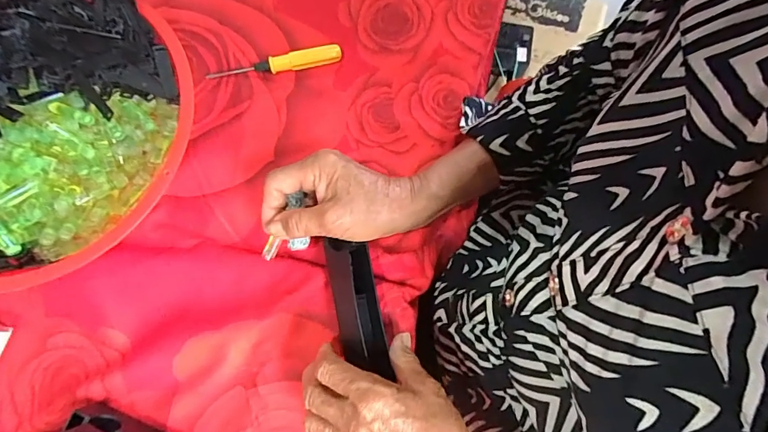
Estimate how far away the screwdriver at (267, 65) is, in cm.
40.3
